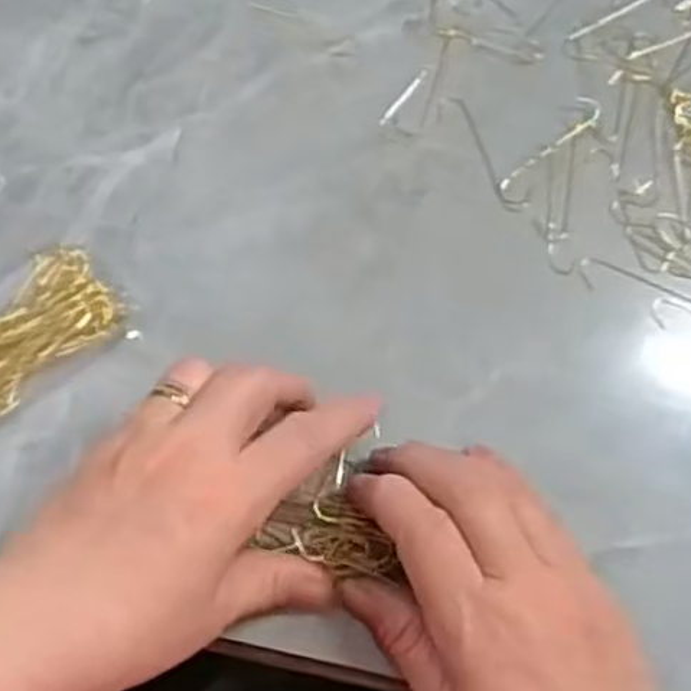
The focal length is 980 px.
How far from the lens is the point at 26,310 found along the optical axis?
0.388m

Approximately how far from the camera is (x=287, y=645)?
0.359 metres

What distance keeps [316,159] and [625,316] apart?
0.148m

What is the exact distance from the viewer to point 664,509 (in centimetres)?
38.0

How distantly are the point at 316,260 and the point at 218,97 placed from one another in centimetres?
9.2

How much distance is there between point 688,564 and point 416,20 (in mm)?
269

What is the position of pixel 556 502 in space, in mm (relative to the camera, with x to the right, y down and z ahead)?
(81, 61, 378)

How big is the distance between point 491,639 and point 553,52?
277 millimetres

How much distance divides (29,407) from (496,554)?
189mm

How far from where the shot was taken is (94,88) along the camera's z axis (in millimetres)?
439

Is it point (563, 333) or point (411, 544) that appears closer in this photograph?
point (411, 544)

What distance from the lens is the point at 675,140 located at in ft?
1.458

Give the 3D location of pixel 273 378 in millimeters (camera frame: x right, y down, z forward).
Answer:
(-26, 12, 346)

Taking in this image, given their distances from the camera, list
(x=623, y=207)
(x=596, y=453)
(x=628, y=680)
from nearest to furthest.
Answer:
(x=628, y=680)
(x=596, y=453)
(x=623, y=207)

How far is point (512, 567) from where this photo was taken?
0.321 meters

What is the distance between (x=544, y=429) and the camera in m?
0.391

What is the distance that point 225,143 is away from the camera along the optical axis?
434 millimetres

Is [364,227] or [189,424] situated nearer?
[189,424]

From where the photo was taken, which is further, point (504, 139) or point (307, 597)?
point (504, 139)

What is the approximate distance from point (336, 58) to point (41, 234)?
0.156 meters

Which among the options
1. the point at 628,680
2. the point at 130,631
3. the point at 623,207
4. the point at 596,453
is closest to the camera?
the point at 130,631

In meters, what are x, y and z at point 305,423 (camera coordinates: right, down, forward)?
(-0.014, 0.027, 0.333)

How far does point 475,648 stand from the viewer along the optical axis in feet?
1.017
